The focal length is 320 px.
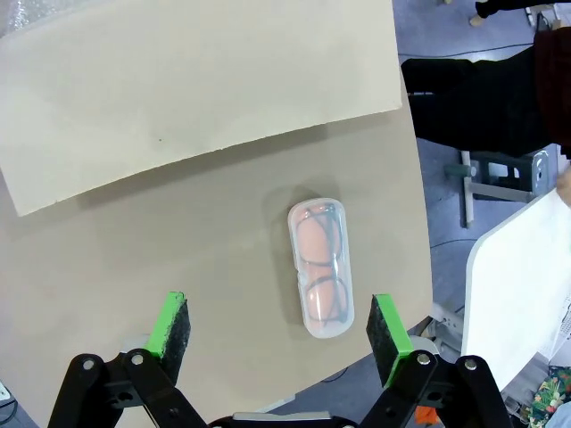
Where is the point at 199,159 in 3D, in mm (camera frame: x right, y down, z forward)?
(-83, -58, 296)

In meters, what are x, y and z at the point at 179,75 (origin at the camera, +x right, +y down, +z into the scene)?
(-0.072, -0.098, 0.195)

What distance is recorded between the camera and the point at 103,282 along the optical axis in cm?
28.1

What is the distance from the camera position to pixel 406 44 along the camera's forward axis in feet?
4.37

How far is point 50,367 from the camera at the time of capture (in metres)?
0.27

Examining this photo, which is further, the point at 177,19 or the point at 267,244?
the point at 267,244

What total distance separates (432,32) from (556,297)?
4.613 feet

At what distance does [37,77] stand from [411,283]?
0.48 m

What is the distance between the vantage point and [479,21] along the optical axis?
1.46 metres

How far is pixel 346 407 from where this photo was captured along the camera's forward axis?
1596 millimetres

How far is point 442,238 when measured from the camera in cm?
158.0

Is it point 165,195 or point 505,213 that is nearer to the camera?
point 165,195

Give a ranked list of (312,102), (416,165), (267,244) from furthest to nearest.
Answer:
1. (416,165)
2. (267,244)
3. (312,102)

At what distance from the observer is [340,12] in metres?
0.22

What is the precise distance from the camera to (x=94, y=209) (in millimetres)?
266

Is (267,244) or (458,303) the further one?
(458,303)

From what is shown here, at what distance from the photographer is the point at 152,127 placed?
0.20 meters

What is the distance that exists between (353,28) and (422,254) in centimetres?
31.8

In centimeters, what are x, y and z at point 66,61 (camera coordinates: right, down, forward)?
(-14.6, -10.5, 15.9)

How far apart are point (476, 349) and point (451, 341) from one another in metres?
1.18

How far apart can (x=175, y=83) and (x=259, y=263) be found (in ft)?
0.67

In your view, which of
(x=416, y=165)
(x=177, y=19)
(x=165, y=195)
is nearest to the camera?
(x=177, y=19)

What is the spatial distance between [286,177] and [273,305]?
0.468 ft
